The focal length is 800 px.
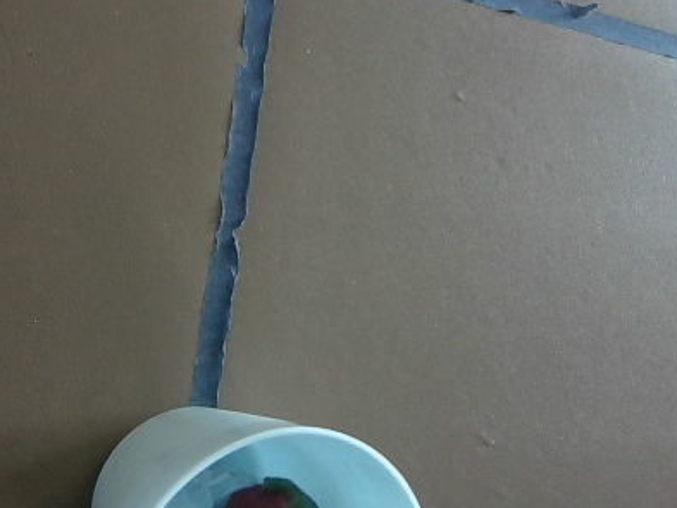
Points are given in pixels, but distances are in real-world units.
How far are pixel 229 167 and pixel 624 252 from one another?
0.534 ft

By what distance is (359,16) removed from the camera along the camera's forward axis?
27.7cm

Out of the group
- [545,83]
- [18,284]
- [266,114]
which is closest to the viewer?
[18,284]

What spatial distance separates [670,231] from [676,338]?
0.043 m

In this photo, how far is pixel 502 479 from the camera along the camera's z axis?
30.0 centimetres

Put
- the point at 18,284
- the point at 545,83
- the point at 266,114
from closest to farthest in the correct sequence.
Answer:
the point at 18,284 < the point at 266,114 < the point at 545,83

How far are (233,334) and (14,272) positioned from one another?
0.230ft

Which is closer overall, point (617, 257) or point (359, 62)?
point (359, 62)

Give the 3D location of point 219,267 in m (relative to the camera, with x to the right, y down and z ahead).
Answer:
(-0.038, 0.004, 0.258)

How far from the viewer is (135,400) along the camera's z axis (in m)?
0.248

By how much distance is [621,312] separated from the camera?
32.1cm

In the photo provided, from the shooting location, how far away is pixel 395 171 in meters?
0.283

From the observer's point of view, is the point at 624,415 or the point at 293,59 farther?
the point at 624,415

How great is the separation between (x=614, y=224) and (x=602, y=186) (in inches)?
0.62

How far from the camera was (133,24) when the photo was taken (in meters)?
0.247

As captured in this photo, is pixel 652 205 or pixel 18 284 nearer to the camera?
pixel 18 284

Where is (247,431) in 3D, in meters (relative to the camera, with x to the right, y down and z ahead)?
(-0.021, 0.041, 0.189)

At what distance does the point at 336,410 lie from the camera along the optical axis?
27.5 cm

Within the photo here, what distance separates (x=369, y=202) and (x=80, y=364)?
10.9cm

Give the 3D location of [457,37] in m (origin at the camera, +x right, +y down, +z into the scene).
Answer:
(0.044, -0.080, 0.293)

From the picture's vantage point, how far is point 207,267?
0.843 ft

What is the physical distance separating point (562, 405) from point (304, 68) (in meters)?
0.159

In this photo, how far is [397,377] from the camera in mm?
283
